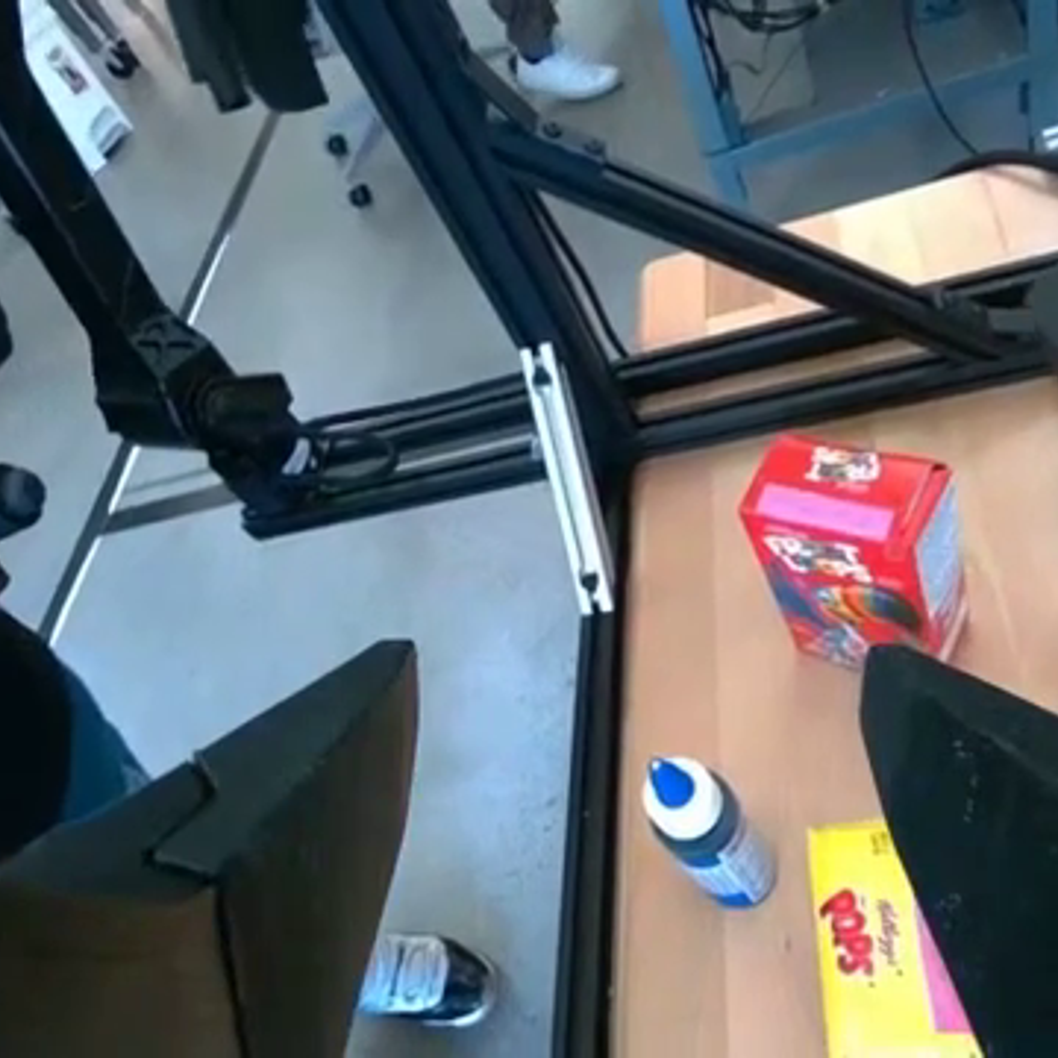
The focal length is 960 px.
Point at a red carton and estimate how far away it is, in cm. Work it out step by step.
Location: (847, 512)
Endpoints: (760, 556), (956, 537)
Apparent size = √((956 - 760)² + (556 - 537)²) = 197 px
Physical size ≈ 7.9 cm
Distance = focal length · physical size / apparent size = 960 · 7.9 / 197 = 38.5 cm
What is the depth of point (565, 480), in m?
0.537
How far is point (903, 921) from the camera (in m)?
0.274
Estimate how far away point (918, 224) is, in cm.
62.3
